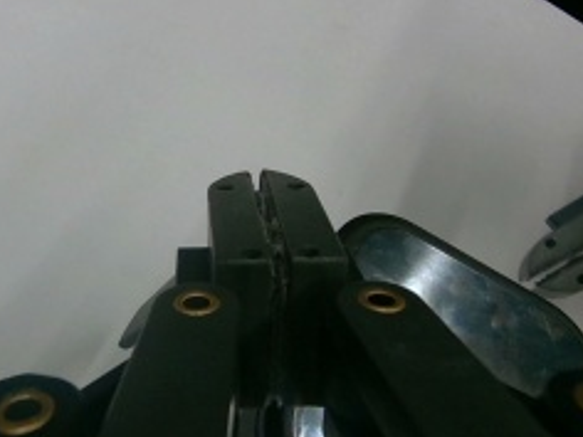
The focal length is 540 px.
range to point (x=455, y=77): 33 cm
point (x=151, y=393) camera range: 6 cm
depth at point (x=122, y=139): 22 cm
